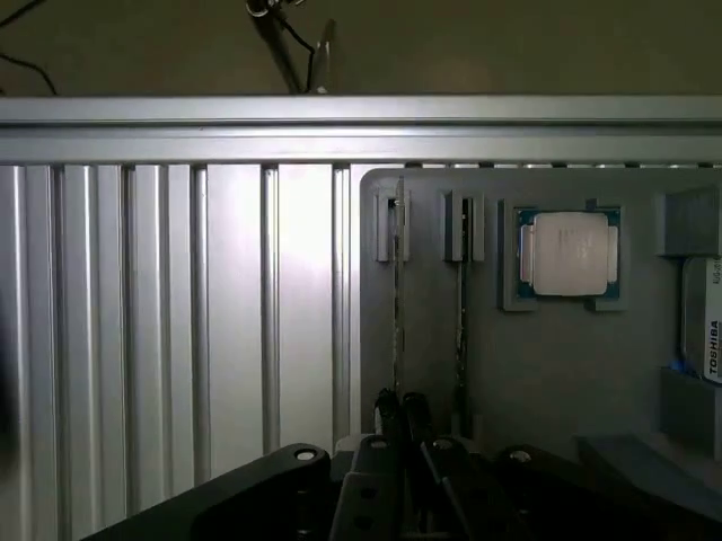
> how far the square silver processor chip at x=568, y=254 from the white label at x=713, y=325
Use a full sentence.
In the real scene, the square silver processor chip at x=568, y=254 and the white label at x=713, y=325 are separated by 7.2cm, point to point.
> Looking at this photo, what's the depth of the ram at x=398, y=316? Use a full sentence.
Relative to the camera, the ram at x=398, y=316 sits at a depth of 23.3cm.
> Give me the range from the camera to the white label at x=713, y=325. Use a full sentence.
The camera sees the white label at x=713, y=325 at a depth of 20.6cm.
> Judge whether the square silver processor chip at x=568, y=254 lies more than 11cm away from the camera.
yes
